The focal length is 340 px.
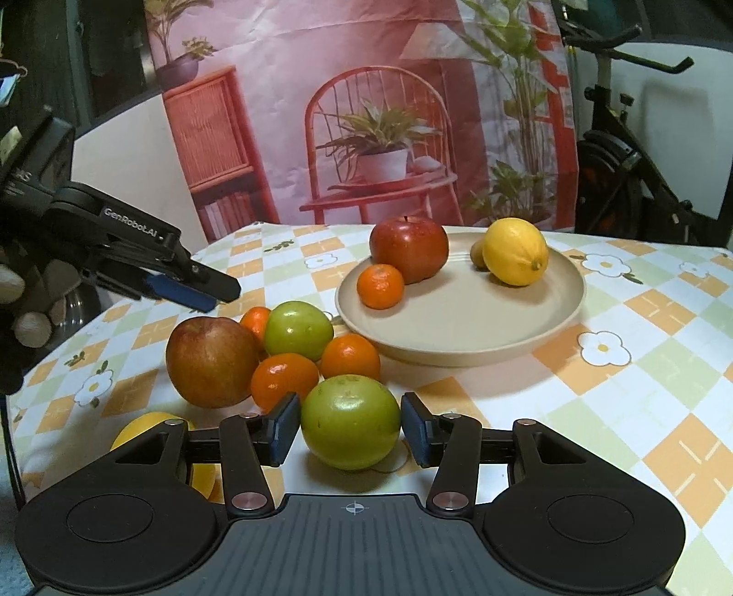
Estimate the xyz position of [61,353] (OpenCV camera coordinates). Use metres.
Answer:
(-0.429, 0.047, 0.364)

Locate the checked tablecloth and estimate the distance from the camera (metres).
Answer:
(642, 367), 0.161 metres

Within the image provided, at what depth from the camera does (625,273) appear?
25.5 centimetres

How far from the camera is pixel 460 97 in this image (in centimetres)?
80.0

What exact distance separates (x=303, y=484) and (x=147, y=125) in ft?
4.284

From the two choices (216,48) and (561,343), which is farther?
(216,48)

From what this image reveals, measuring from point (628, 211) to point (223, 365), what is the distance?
4.213 ft

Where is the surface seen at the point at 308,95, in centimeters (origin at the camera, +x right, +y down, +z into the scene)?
(-11.6, -58.3, 73.9)

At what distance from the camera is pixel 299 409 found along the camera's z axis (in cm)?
13.6

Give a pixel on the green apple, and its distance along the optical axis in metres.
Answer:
(351, 422), 0.125 metres

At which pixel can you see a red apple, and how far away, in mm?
[409, 249], 274 mm

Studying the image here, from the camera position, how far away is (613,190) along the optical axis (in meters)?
0.867

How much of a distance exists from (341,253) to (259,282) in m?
0.107

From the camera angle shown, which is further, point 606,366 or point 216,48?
point 216,48

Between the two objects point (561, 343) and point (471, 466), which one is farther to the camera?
point (561, 343)

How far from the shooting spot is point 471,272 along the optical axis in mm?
302

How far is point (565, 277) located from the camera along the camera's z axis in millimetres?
238

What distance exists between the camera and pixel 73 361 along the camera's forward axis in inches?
13.17

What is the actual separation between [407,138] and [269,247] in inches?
23.15

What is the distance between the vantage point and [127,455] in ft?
0.216

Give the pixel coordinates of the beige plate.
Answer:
(477,342)
